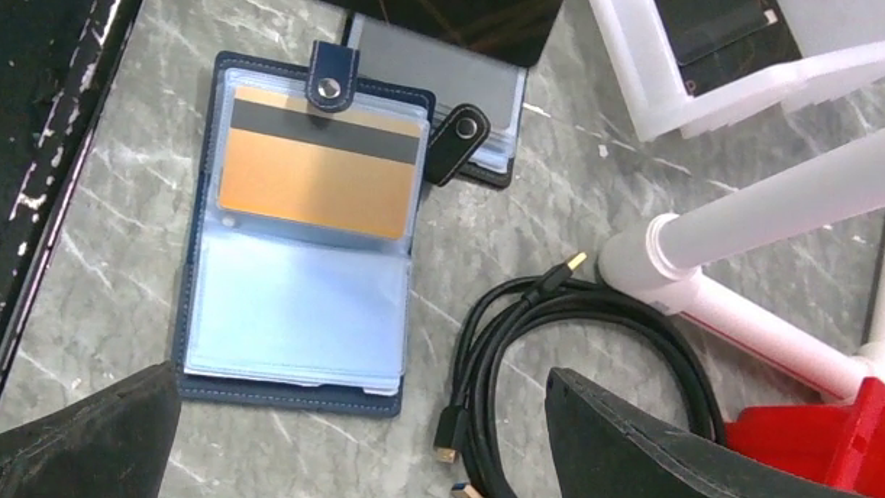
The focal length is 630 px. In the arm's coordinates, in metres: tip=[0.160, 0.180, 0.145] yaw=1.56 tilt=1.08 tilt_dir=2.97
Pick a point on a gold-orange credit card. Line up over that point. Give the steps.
Gold-orange credit card: at (317, 168)
Where the gripper would land: (278, 403)
Gap right in the image ≈ 0.012 m
Gap up in the image ≈ 0.104 m
Image right, in the arm's axes = (cos(yaw), sin(yaw)) = (cos(1.56), sin(1.56)) = (0.011, 1.000)
Image up, in the arm's axes = (-sin(yaw), cos(yaw)) = (-1.000, 0.011)
Move = gap right × image right + gap up × image up = 0.012 × (0.011, 1.000) + 0.104 × (-1.000, 0.011) = (-0.104, 0.013) m
New position = tip + move = (0.160, 0.180) + (-0.104, 0.013) = (0.056, 0.193) m
Distance to move = √((-0.104)² + 0.013²) = 0.105 m
Lined up to begin with (within 0.02 m)? 0.105 ≥ 0.02, so no
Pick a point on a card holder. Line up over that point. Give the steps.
Card holder: at (291, 317)
Where the gripper would land: (278, 403)
Gap right in the image ≈ 0.004 m
Gap up in the image ≈ 0.037 m
Image right, in the arm's axes = (cos(yaw), sin(yaw)) = (cos(1.56), sin(1.56)) = (0.011, 1.000)
Image up, in the arm's axes = (-sin(yaw), cos(yaw)) = (-1.000, 0.011)
Move = gap right × image right + gap up × image up = 0.004 × (0.011, 1.000) + 0.037 × (-1.000, 0.011) = (-0.037, 0.004) m
New position = tip + move = (0.160, 0.180) + (-0.037, 0.004) = (0.123, 0.184) m
Distance to move = √((-0.037)² + 0.004²) = 0.037 m
Lined up to begin with (within 0.02 m)? 0.037 ≥ 0.02, so no
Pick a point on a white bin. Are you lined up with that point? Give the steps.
White bin: at (859, 6)
Where the gripper would land: (278, 403)
Gap right in the image ≈ 0.331 m
Gap up in the image ≈ 0.238 m
Image right, in the arm's axes = (cos(yaw), sin(yaw)) = (cos(1.56), sin(1.56)) = (0.011, 1.000)
Image up, in the arm's axes = (-sin(yaw), cos(yaw)) = (-1.000, 0.011)
Move = gap right × image right + gap up × image up = 0.331 × (0.011, 1.000) + 0.238 × (-1.000, 0.011) = (-0.234, 0.334) m
New position = tip + move = (0.160, 0.180) + (-0.234, 0.334) = (-0.074, 0.514) m
Distance to move = √((-0.234)² + 0.334²) = 0.408 m
Lined up (within 0.02 m)? 0.408 ≥ 0.02, so no
